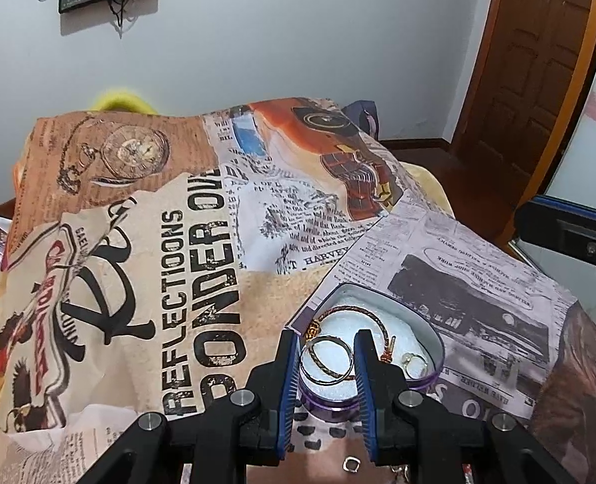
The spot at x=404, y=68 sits 5.0 ft from the camera.
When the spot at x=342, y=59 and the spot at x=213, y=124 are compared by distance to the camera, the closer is the spot at x=213, y=124.
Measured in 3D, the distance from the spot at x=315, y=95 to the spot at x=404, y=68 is 2.0 ft.
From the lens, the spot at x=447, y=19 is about 4.4 ft away.
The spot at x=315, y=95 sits 4.8 ft from the camera.
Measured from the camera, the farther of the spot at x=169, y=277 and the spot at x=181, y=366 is the spot at x=169, y=277.
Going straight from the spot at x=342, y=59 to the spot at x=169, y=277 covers 4.9 ft.
